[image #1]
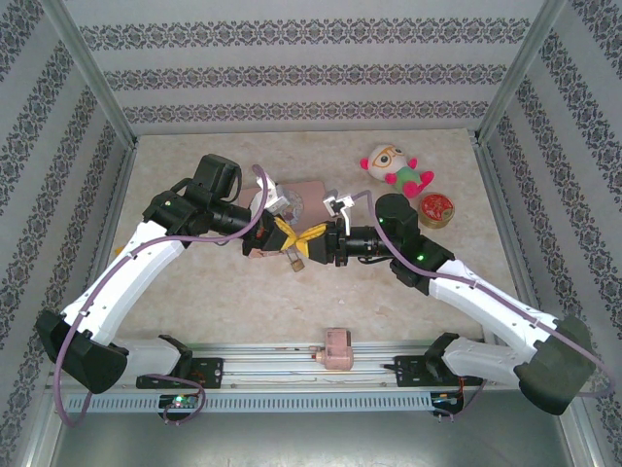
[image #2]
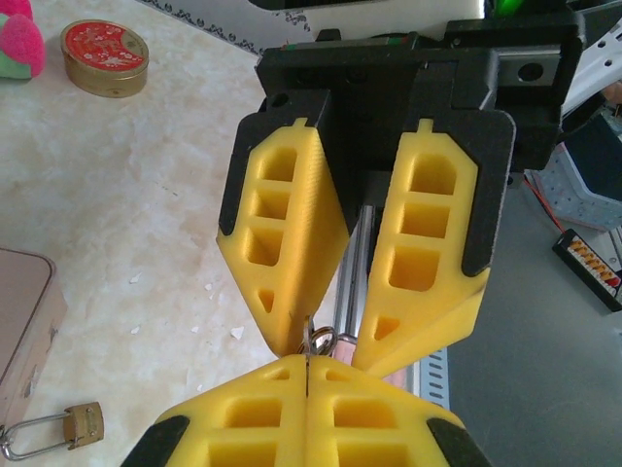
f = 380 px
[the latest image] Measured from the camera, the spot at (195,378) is 36cm away.
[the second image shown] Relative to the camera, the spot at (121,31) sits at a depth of 49cm.
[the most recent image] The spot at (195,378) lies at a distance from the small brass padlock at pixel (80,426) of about 10cm.
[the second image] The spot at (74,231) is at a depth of 38cm.
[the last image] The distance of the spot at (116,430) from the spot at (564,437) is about 52cm.
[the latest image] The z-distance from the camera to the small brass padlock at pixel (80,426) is 29cm.
